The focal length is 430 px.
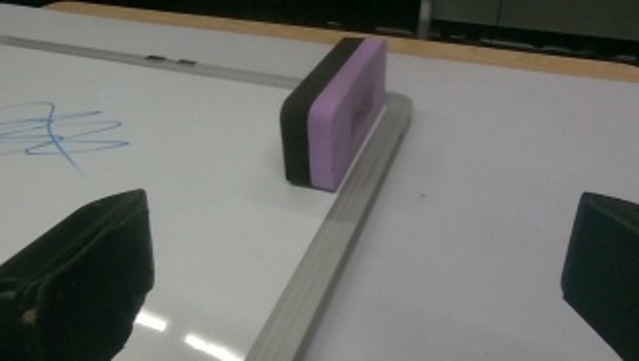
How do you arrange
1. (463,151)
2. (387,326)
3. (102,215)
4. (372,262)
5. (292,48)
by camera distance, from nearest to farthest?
1. (102,215)
2. (387,326)
3. (372,262)
4. (463,151)
5. (292,48)

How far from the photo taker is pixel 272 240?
0.211 m

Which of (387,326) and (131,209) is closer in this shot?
(131,209)

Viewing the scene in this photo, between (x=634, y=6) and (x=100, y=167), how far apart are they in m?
1.746

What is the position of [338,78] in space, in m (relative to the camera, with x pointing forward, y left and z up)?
(0.235, -0.010, 0.056)

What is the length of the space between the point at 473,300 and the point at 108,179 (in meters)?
0.209

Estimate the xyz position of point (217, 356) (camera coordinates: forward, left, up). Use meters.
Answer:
(0.165, 0.039, -0.068)

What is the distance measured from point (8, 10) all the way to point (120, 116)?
418 mm

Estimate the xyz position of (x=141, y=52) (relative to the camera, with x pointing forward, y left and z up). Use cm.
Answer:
(43.1, 17.9, 12.9)

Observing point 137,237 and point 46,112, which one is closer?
point 137,237

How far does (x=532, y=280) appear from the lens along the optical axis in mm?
199

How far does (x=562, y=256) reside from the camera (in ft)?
0.691

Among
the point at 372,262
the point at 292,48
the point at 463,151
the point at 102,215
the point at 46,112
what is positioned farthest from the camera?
the point at 292,48

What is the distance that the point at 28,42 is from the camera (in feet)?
1.424

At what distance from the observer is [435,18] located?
171.8 centimetres

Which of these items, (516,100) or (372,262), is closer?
(372,262)

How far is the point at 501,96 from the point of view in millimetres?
343

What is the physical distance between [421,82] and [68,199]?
27.6cm

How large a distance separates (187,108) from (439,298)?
223 mm

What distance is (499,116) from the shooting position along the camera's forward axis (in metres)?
0.319

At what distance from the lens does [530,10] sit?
1.559m

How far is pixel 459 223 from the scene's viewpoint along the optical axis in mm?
231

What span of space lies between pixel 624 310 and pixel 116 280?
9.1 centimetres
